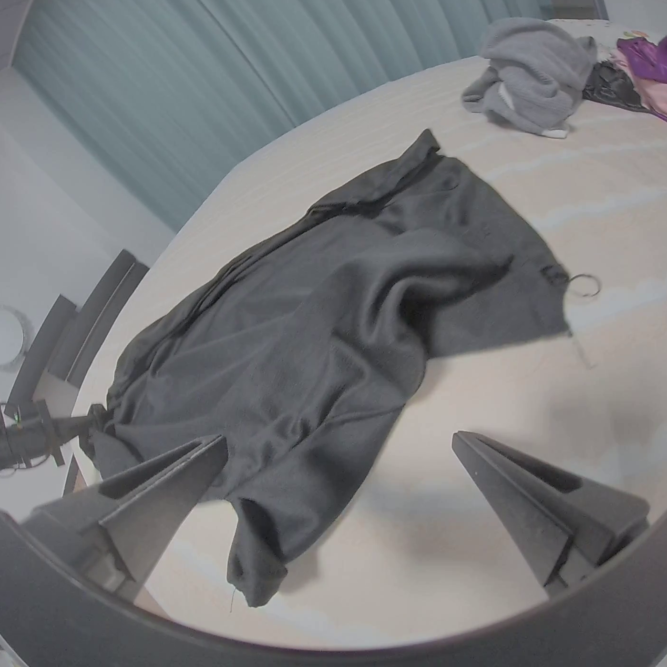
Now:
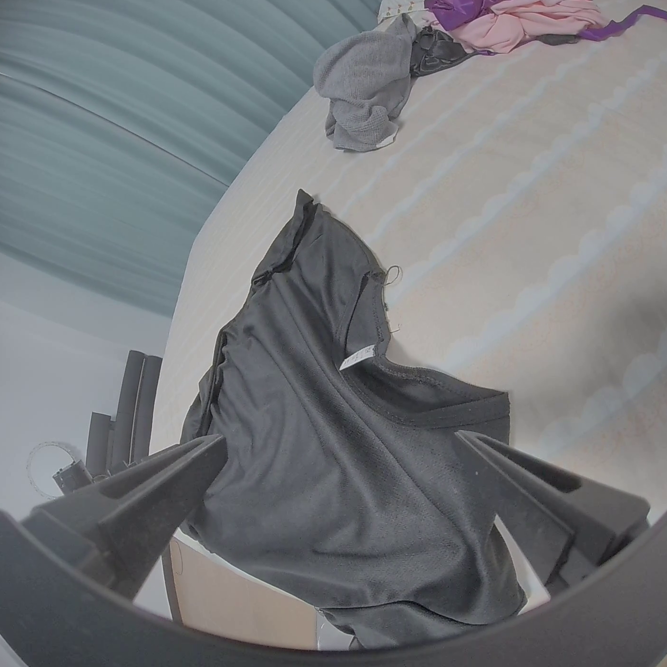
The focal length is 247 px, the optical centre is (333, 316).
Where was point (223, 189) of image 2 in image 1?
[289, 129]
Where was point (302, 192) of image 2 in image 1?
[428, 133]
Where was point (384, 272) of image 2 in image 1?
[569, 277]
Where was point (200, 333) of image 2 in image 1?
[202, 255]
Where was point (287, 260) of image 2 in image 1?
[381, 200]
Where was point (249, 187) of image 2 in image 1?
[327, 128]
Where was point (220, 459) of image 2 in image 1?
on the gripper
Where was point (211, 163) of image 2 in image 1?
[289, 98]
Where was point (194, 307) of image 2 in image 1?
[208, 226]
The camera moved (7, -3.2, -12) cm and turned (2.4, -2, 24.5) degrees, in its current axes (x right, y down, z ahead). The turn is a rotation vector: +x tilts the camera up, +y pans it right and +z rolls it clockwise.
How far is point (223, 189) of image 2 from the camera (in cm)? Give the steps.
Match in image 1: (289, 129)
Lens distortion: too large to triangulate
Depth ≈ 143.4 cm
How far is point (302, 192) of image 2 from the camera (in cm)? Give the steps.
Match in image 1: (428, 133)
Lens distortion: too large to triangulate
Depth ≈ 34.8 cm
